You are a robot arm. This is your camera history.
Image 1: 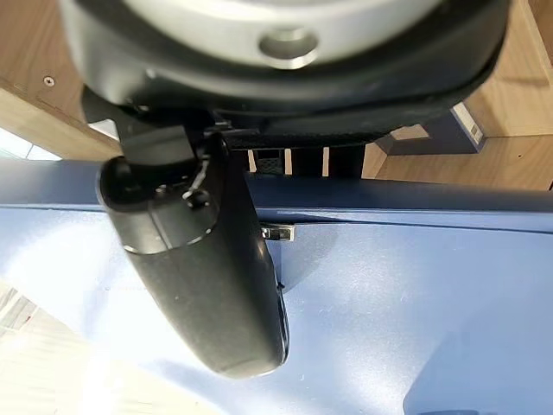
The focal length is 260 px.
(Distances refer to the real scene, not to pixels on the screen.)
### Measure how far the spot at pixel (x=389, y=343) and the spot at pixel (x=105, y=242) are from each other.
13.9 cm

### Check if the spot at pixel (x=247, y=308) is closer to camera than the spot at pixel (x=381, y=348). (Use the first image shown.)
yes

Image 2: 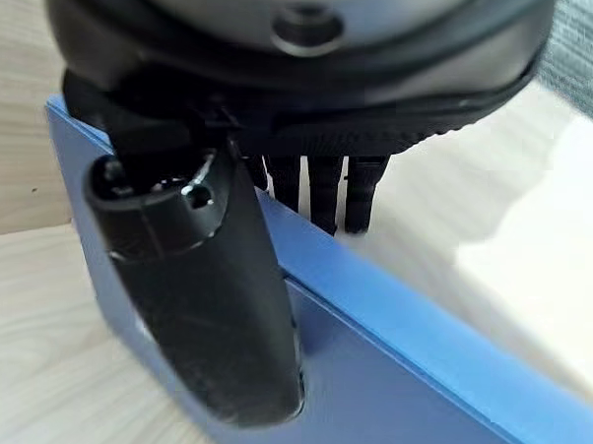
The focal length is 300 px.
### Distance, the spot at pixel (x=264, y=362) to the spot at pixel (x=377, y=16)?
7.1 cm

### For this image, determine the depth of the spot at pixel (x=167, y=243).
5.3 cm

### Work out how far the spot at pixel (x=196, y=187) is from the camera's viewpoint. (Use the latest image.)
5.3 cm

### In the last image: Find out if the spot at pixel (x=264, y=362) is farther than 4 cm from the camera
yes

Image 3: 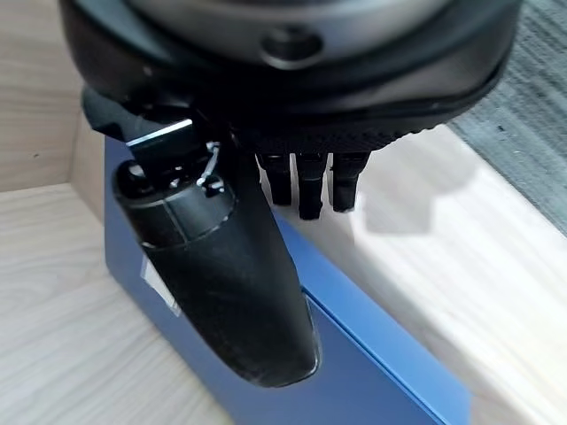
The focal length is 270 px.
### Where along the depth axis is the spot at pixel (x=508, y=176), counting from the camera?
17.6 cm

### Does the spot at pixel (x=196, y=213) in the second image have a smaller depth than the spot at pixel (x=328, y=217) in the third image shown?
yes

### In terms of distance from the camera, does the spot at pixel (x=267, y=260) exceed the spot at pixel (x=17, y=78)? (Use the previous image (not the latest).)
no

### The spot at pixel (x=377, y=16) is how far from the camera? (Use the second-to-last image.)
4.0 cm

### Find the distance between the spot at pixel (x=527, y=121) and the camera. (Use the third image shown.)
17.6 cm

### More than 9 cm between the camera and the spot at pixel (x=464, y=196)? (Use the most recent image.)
yes

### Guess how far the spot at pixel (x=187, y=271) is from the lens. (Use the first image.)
6.4 cm

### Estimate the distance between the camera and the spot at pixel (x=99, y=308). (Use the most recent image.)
29.8 cm

